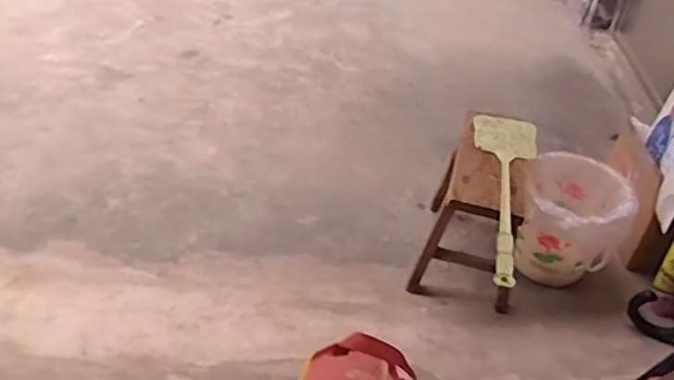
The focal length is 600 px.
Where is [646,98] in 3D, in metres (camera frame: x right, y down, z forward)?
(0.878, -0.258, 1.702)

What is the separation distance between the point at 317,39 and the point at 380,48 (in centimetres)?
22.9

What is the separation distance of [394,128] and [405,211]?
39.4 centimetres

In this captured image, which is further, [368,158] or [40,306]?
[368,158]

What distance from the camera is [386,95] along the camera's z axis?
184.7 centimetres

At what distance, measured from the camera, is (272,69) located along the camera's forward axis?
1.986 meters

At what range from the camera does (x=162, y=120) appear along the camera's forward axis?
1826 mm

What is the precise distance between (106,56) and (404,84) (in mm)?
1013

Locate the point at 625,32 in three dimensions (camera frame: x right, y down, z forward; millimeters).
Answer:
(955, -520, 1989)

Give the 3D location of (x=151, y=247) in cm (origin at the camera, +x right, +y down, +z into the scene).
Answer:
(-43.5, 13.3, 140.7)

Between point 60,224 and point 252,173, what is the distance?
498 millimetres

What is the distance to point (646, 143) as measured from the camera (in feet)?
4.314

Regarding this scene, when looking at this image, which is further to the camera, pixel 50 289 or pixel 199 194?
pixel 199 194

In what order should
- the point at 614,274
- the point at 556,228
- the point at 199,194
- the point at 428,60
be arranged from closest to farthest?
the point at 556,228
the point at 614,274
the point at 199,194
the point at 428,60

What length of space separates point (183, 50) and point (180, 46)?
0.025 m

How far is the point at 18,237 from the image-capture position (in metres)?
1.443

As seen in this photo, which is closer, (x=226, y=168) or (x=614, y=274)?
(x=614, y=274)

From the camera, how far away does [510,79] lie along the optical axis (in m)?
1.952

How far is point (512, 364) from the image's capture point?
1179 millimetres

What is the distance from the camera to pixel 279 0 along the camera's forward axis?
238.5 cm

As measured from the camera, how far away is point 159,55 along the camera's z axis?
2.094 meters

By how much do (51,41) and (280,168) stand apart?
1.079 m

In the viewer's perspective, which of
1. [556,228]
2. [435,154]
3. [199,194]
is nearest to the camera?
[556,228]
